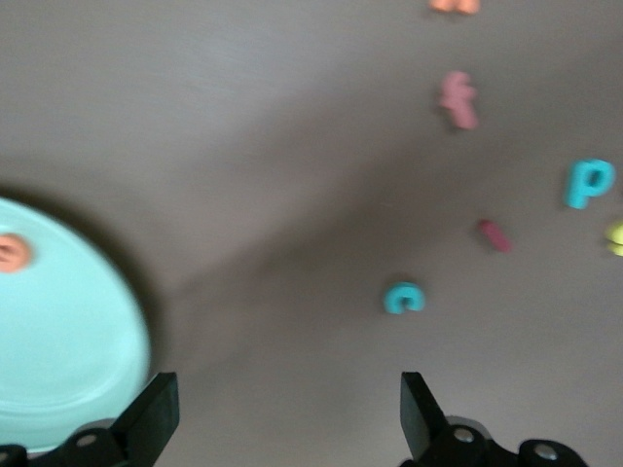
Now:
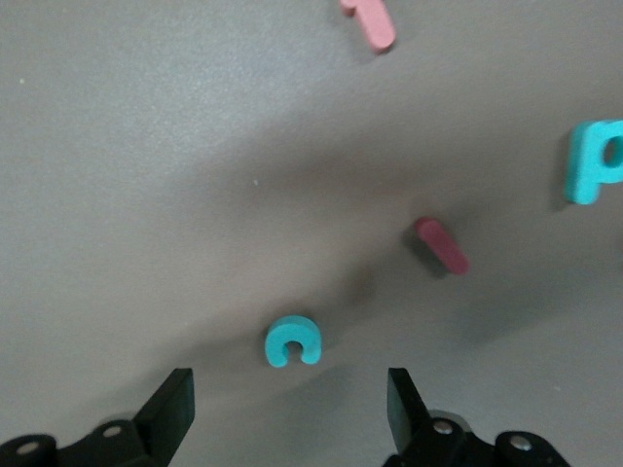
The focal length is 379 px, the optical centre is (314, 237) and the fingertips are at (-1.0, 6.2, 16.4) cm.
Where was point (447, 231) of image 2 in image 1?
[496, 226]
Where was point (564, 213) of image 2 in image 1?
[564, 213]
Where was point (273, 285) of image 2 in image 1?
[390, 263]
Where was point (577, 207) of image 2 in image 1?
[572, 209]
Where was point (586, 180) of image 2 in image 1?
[577, 194]
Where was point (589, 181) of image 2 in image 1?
[579, 194]
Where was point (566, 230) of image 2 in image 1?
[565, 222]
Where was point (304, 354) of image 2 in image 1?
[411, 305]
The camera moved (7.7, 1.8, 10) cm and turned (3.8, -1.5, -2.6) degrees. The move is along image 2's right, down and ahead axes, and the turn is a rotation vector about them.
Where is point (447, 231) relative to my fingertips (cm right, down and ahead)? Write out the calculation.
Match in image 1: (496, 226)
Lens distortion: small
Without the rotation = (496, 226) rotated by (-3.8, 1.5, 2.6) degrees = (508, 260)
Parallax in x = 508 - 447 = 61 px
Pixels from centre = 508 - 314 = 194 px
Depth = (focal length · move right - pixels from centre · move ahead) / parallax = (379 · 7.7 - 194 · 10) / 61 = (2918.3 - 1940) / 61 = 978.3 / 61 = 16.0 cm
Right of the camera = (x - centre x) · depth / focal length = (447 - 314) · 16.0 / 379 = 5.6 cm
Down from the camera = (y - centre y) · depth / focal length = (231 - 237) · 16.0 / 379 = -0.3 cm
Offset = (right, down, depth) - fingertips = (5.6, -0.3, 16.0) - (-1.0, 6.2, 16.4) = (6.6, -6.5, -0.4) cm
Between the fingers? no
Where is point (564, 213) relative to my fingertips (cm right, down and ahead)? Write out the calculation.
Match in image 1: (564, 213)
Lens distortion: small
Without the rotation = (564, 213) rotated by (-3.8, 1.5, 2.6) degrees = (579, 250)
Parallax in y = 250 - 213 = 37 px
Pixels from centre = 250 - 237 = 13 px
Depth = (focal length · move down - pixels from centre · move ahead) / parallax = (379 · 1.8 - 13 · 10) / 37 = (682.2 - 130) / 37 = 552.2 / 37 = 14.9 cm
Right of the camera = (x - centre x) · depth / focal length = (564 - 314) · 14.9 / 379 = 9.8 cm
Down from the camera = (y - centre y) · depth / focal length = (213 - 237) · 14.9 / 379 = -0.9 cm
Offset = (right, down, depth) - fingertips = (9.8, -0.9, 14.9) - (-1.0, 6.2, 16.4) = (10.8, -7.1, -1.5) cm
Between the fingers? no
